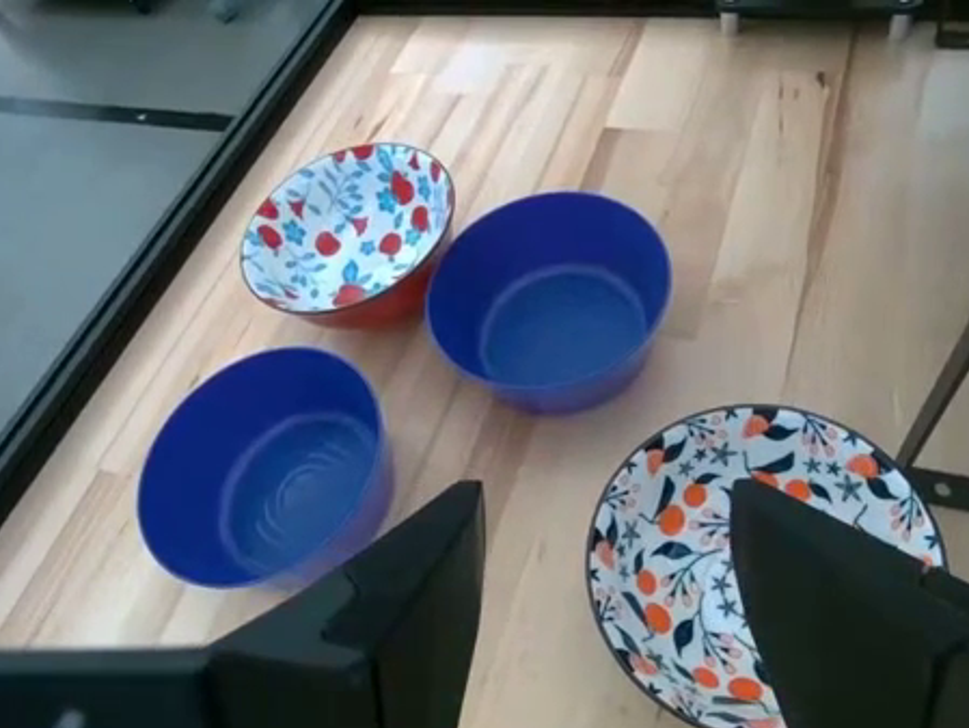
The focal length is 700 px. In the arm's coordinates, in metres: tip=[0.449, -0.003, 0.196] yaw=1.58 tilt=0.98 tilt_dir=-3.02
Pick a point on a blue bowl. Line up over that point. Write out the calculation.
Blue bowl: pixel (555, 277)
Going straight down, the gripper lands at: (657, 709)
Error right in the image ~ -0.038 m
Error up in the image ~ 0.232 m
Image right, in the arm's axes = (cos(yaw), sin(yaw)) = (cos(1.58), sin(1.58)) = (-0.009, 1.000)
Image up, in the arm's axes = (-sin(yaw), cos(yaw)) = (-1.000, -0.009)
Move = error right * image right + error up * image up = -0.038 * (-0.009, 1.000) + 0.232 * (-1.000, -0.009) = (-0.232, -0.040) m
New position = tip + move = (0.449, -0.003) + (-0.232, -0.040) = (0.217, -0.043) m
Distance to move = sqrt((-0.232)**2 + (-0.040)**2) = 0.235 m
Lined up already (within 0.02 m)? 0.235 >= 0.02, so no
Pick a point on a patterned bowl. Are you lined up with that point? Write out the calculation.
Patterned bowl: pixel (661, 580)
Going straight down, the gripper lands at: (657, 709)
Error right in the image ~ 0.005 m
Error up in the image ~ 0.056 m
Image right, in the arm's axes = (cos(yaw), sin(yaw)) = (cos(1.58), sin(1.58)) = (-0.009, 1.000)
Image up, in the arm's axes = (-sin(yaw), cos(yaw)) = (-1.000, -0.009)
Move = error right * image right + error up * image up = 0.005 * (-0.009, 1.000) + 0.056 * (-1.000, -0.009) = (-0.056, 0.004) m
New position = tip + move = (0.449, -0.003) + (-0.056, 0.004) = (0.393, 0.001) m
Distance to move = sqrt((-0.056)**2 + 0.004**2) = 0.056 m
Lined up (within 0.02 m)? 0.056 >= 0.02, so no
